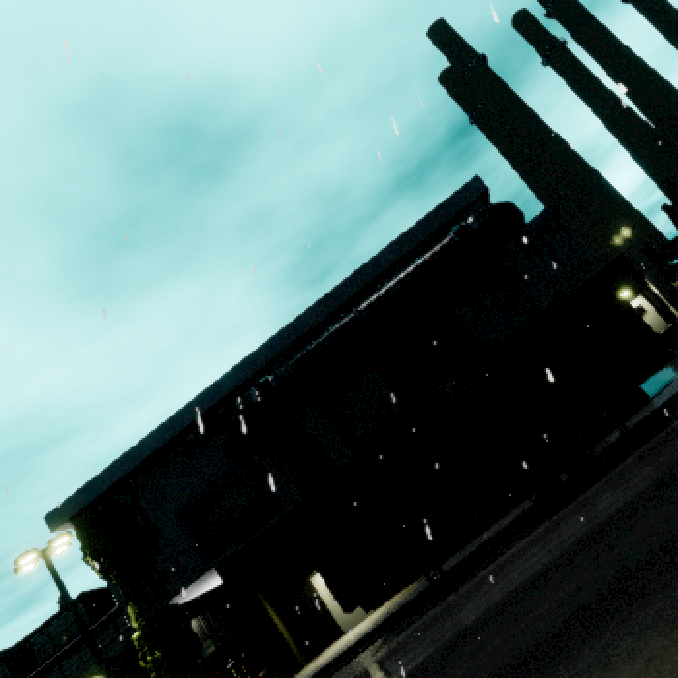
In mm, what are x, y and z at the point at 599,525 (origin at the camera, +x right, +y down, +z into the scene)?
(4748, 3352, 10766)

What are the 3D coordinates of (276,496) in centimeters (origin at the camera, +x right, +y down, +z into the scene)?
(-225, 620, 2537)

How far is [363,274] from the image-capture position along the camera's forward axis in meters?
24.4

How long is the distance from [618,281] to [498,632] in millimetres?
30757

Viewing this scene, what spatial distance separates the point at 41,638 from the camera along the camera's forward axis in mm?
41130

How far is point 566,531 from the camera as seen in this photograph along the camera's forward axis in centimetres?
1245

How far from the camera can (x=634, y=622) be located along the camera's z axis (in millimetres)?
5970

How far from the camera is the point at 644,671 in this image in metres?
4.98

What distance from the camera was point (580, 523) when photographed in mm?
12151

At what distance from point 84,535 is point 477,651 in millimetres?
21485

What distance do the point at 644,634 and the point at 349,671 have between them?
13.1m

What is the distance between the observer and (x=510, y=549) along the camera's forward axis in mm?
15695

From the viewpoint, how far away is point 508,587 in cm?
1172

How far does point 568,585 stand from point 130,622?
70.8 feet

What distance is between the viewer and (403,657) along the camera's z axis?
43.0ft

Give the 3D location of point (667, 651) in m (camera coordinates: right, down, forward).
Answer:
(2.77, 2.61, 4.96)
